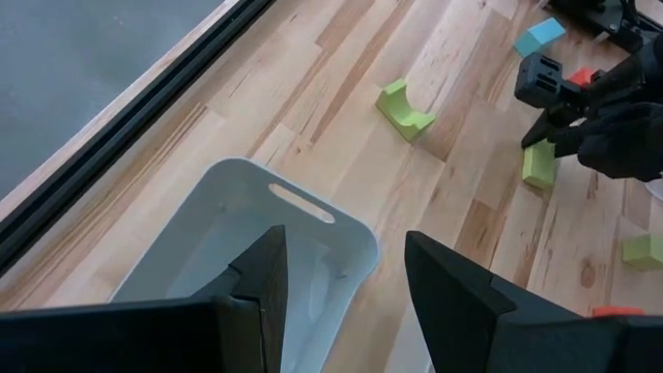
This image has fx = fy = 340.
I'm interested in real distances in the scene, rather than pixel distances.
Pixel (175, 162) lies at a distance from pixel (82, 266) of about 11.3 cm.
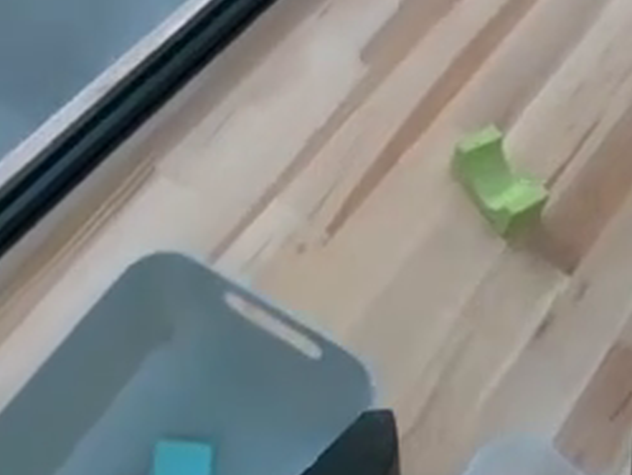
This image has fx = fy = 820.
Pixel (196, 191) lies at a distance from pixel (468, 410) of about 21.3 cm.
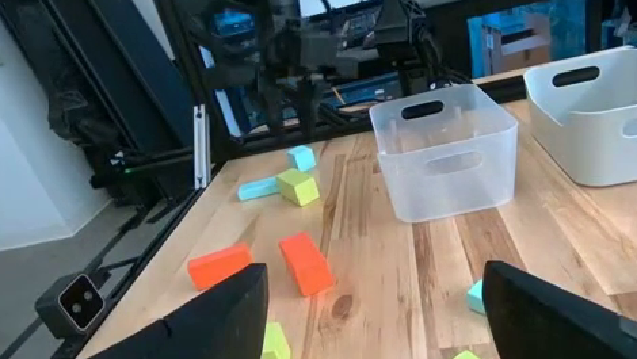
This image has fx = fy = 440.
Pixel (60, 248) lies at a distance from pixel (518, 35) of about 358.4 cm.
